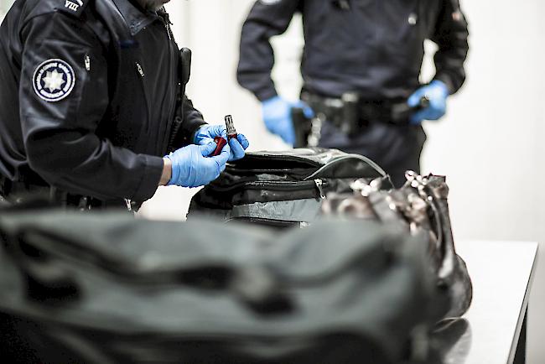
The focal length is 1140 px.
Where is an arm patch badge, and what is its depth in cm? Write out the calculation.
Pixel: (54, 80)
Endpoints: (38, 95), (70, 65)
Apparent span = √((70 - 38)² + (95 - 65)²) = 44 px
True span ≈ 8.1 cm
Distance from the camera = focal length × true span / apparent span = 1140 × 8.1 / 44 = 209.9 cm
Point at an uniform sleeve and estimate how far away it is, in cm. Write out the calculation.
Pixel: (75, 115)
Endpoints: (34, 18), (110, 197)
Apparent span = √((110 - 34)² + (197 - 18)²) = 194 px
True span ≈ 37.0 cm
Distance from the camera = focal length × true span / apparent span = 1140 × 37.0 / 194 = 217.4 cm
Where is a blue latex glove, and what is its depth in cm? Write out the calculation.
Pixel: (197, 164)
Endpoints: (172, 173), (230, 152)
Apparent span = √((230 - 172)² + (173 - 152)²) = 62 px
True span ≈ 13.0 cm
Distance from the camera = focal length × true span / apparent span = 1140 × 13.0 / 62 = 239.0 cm
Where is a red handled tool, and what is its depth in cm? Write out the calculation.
Pixel: (230, 135)
Endpoints: (215, 155), (232, 117)
Apparent span = √((232 - 215)² + (155 - 117)²) = 42 px
True span ≈ 9.1 cm
Distance from the camera = focal length × true span / apparent span = 1140 × 9.1 / 42 = 247.0 cm
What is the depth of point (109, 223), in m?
1.53
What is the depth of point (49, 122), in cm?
214.3
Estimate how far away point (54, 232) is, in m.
1.53
